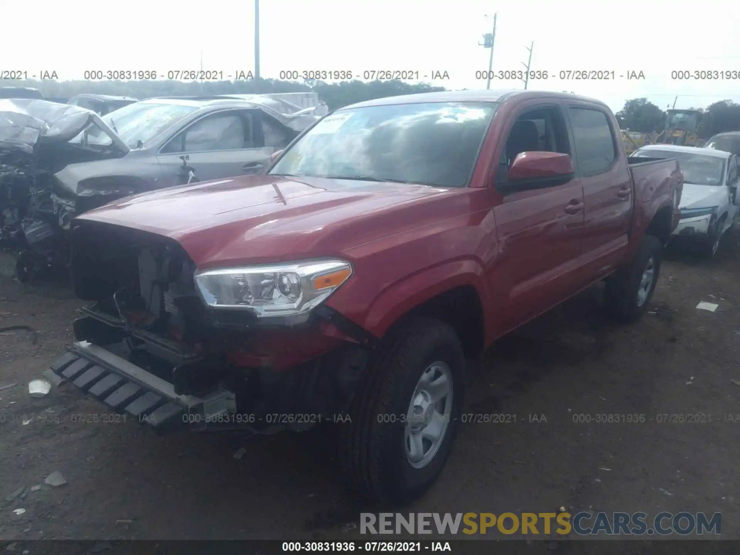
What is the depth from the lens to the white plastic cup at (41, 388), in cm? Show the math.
Edges: (28, 387), (51, 387)
Physical span across the line of sight ≈ 15.1 cm
Apparent span = 51 - 28 = 23 px
Focal length ≈ 610 px
Distance from the camera = focal length * physical span / apparent span = 610 * 15.1 / 23 = 400.5 cm
